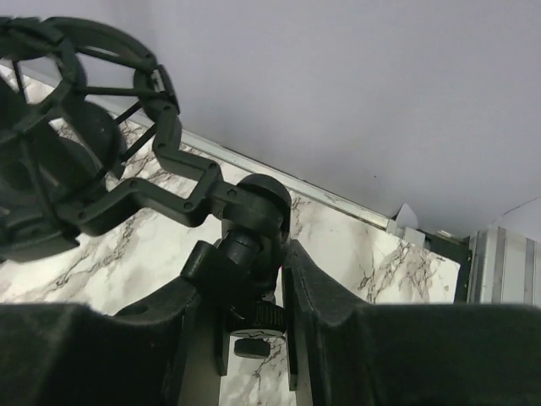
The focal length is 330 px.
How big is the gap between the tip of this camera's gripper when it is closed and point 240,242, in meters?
0.045

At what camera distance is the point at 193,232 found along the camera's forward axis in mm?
289

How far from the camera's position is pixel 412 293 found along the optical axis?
0.955 ft

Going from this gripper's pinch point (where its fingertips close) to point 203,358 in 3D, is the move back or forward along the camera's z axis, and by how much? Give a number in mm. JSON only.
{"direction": "back", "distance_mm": 67}

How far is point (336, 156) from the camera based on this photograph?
1.044 feet

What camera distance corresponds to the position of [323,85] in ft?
0.855

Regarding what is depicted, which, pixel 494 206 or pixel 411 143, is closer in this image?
pixel 411 143

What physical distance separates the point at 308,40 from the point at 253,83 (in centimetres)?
6.8

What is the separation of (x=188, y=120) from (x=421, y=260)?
0.277 meters

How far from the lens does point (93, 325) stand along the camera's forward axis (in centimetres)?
3.8

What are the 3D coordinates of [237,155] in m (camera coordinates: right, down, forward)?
(-0.036, -0.050, 0.337)

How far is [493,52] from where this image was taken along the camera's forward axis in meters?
0.194

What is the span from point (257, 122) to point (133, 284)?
183 mm

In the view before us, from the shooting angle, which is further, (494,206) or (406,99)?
(494,206)

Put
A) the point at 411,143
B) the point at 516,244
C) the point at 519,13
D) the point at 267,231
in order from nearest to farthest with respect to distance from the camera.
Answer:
the point at 267,231 < the point at 519,13 < the point at 411,143 < the point at 516,244

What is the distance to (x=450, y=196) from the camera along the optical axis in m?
0.308

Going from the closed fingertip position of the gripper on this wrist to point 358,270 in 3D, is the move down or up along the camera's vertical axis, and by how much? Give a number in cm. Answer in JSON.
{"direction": "down", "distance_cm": 3.8}

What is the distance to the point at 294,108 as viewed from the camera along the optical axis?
0.291 metres

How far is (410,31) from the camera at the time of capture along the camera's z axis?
20.2 centimetres

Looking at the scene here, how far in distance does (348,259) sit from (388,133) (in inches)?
4.48

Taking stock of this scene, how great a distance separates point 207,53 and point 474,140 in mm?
224

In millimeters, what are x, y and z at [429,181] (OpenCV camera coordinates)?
(144, -21, 303)

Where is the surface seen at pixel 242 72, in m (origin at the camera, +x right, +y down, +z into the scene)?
(-0.026, -0.112, 0.280)

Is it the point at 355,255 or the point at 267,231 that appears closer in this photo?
the point at 267,231

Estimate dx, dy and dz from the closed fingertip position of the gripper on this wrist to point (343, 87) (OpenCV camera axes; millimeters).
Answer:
(60, -110, 105)

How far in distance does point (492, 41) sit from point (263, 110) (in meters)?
0.180

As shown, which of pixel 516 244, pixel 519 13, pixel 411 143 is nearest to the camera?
pixel 519 13
